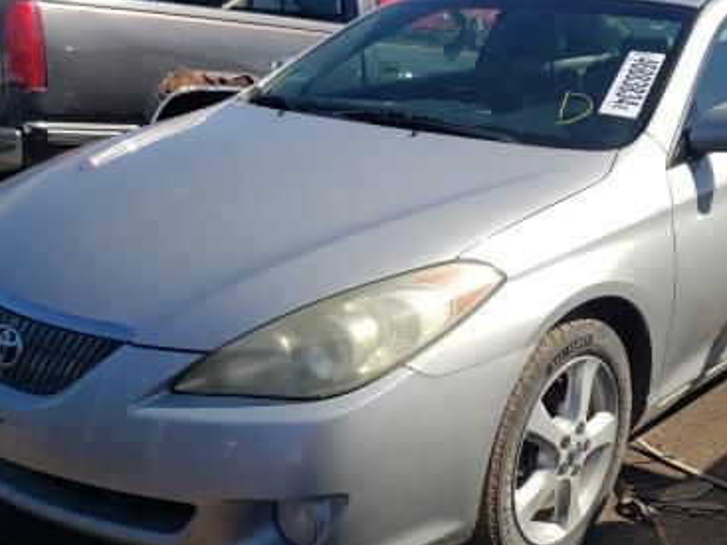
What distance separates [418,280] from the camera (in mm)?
2406

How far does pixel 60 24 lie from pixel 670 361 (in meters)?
3.29

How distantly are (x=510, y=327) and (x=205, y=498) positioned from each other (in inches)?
32.0

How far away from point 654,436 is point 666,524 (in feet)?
2.11

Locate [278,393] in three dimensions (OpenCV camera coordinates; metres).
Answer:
(-0.18, 0.26, 2.23)

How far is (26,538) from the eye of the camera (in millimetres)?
2966

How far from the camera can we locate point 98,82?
515cm

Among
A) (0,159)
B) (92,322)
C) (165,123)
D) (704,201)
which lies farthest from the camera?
(0,159)

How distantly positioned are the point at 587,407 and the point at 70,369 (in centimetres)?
138

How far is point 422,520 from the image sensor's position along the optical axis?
2.36 meters

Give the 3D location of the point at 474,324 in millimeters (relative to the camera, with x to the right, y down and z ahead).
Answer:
(260, 121, 2394)

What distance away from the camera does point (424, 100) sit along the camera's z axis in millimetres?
3542

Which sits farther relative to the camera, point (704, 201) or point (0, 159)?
point (0, 159)

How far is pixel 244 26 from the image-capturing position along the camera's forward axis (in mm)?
5978

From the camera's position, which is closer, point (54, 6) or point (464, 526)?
point (464, 526)

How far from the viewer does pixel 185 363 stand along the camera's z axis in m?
2.26

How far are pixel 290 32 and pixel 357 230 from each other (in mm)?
3853

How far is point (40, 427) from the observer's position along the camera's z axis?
2.35 m

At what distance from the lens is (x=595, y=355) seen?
2792 mm

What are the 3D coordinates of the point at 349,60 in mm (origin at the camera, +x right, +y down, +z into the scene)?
(-50, -796, 3956)

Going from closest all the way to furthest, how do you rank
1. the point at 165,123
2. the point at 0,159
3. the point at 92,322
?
1. the point at 92,322
2. the point at 165,123
3. the point at 0,159

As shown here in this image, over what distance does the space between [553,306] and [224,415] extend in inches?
34.5
